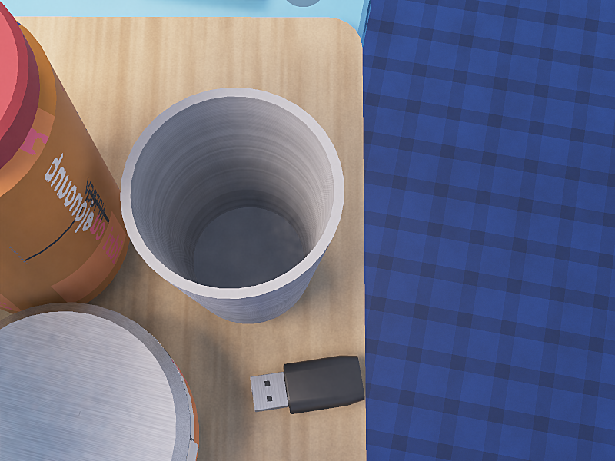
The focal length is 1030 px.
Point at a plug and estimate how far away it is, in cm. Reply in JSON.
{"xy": [310, 386], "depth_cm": 35.8}
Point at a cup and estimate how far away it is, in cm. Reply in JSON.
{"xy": [234, 200], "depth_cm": 37.7}
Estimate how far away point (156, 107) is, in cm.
40.0
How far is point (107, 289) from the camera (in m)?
0.379
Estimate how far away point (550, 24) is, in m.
1.139
